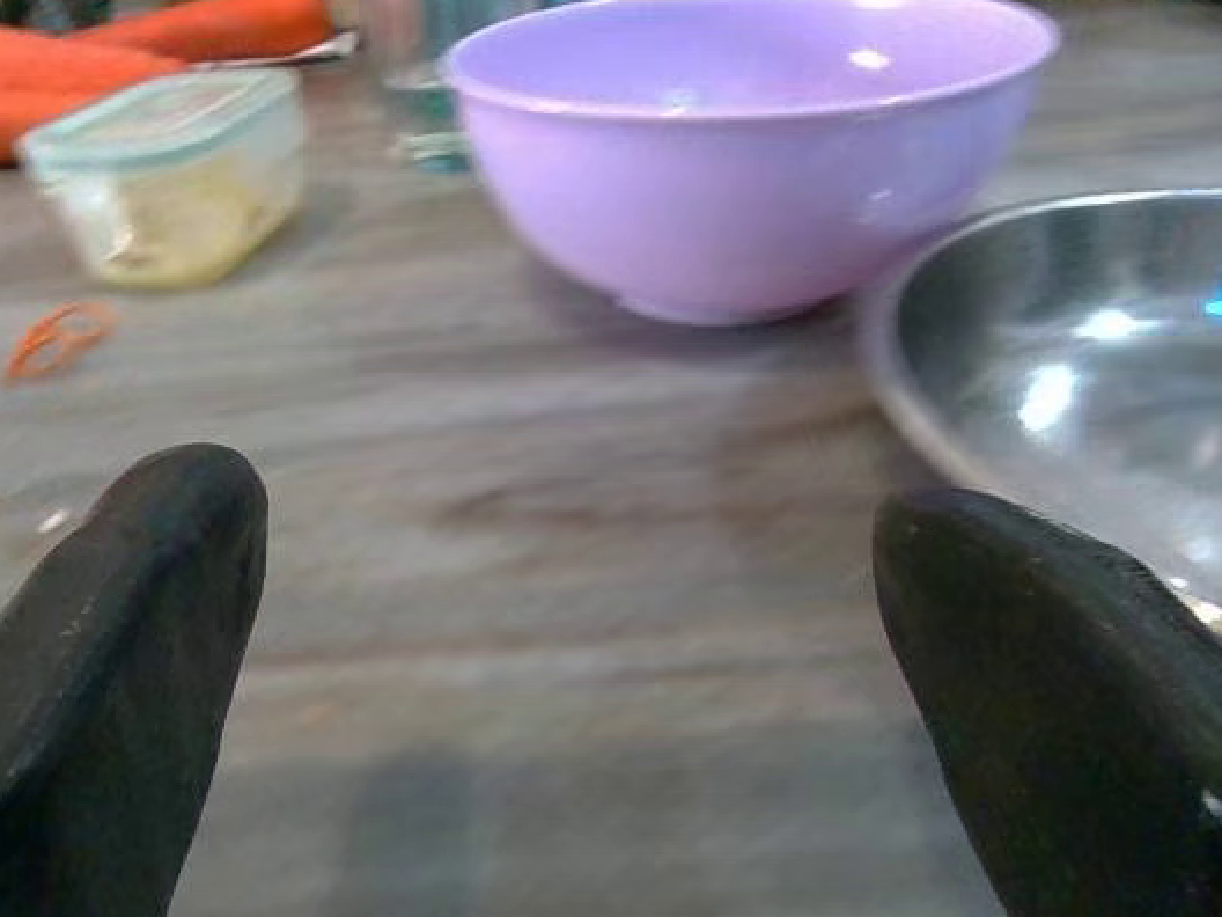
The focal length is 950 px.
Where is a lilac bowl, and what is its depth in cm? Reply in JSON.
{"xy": [751, 135], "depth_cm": 17.3}
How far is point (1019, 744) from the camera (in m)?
0.08
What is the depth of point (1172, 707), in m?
0.06
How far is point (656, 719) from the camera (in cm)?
14.0
